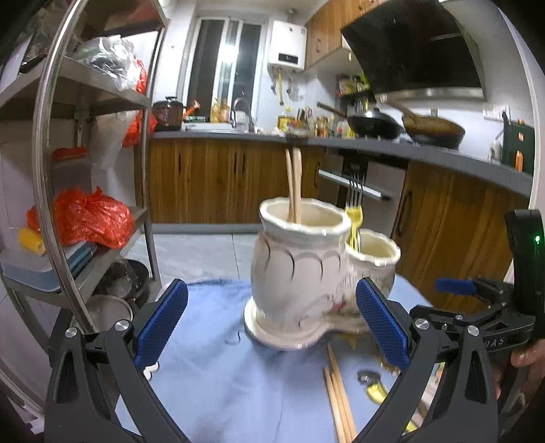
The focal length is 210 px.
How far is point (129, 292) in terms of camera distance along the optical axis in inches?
27.23

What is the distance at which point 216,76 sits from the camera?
67.55 inches

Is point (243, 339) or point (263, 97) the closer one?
point (243, 339)

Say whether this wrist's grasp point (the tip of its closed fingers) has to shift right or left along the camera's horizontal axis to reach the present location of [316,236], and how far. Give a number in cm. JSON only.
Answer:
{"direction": "right", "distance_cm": 3.5}

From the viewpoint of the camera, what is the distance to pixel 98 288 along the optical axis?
0.620 meters

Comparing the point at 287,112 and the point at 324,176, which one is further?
the point at 287,112

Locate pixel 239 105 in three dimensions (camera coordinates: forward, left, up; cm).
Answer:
(176.9, 29.2, 112.4)

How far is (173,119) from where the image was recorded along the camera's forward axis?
134.9 cm

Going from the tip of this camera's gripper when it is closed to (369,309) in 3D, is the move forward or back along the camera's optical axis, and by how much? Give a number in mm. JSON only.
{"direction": "back", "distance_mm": 41}

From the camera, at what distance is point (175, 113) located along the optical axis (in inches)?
52.82

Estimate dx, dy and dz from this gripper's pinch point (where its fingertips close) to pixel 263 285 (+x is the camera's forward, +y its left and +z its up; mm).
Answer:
(49, 5, -20)

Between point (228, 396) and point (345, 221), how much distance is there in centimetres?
19.3

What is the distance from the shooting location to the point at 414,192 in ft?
1.699

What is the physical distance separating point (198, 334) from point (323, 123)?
1861 mm

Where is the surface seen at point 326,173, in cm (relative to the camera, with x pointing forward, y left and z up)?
(97.5, -27.6, 24.0)

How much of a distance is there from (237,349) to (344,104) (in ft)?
6.539

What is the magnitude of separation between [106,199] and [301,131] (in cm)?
165.0

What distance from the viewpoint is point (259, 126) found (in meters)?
1.884

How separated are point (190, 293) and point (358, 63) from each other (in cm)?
182.7

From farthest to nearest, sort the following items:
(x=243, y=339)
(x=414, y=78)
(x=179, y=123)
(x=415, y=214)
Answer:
(x=179, y=123), (x=414, y=78), (x=415, y=214), (x=243, y=339)

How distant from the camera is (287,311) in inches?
6.93

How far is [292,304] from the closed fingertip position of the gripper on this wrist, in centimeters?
5.7

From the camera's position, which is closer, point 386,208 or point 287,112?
point 386,208

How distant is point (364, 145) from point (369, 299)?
764 mm

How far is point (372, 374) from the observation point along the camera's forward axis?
16.7 centimetres

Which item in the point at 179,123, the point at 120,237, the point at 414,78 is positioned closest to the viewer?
the point at 120,237

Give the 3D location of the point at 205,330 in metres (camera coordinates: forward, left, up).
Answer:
(0.212, 0.074, -0.123)
